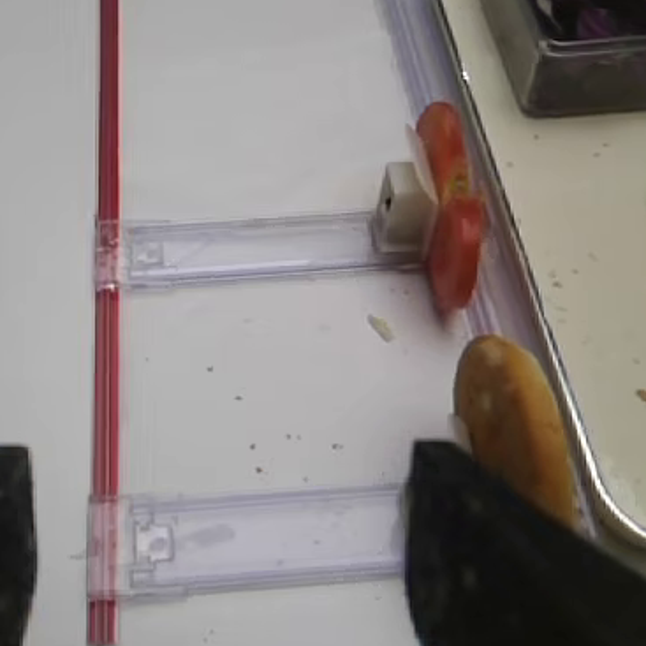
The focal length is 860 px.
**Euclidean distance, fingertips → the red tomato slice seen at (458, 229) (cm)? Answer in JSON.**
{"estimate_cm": 25.1}

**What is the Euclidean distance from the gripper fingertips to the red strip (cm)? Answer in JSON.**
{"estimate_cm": 27.1}

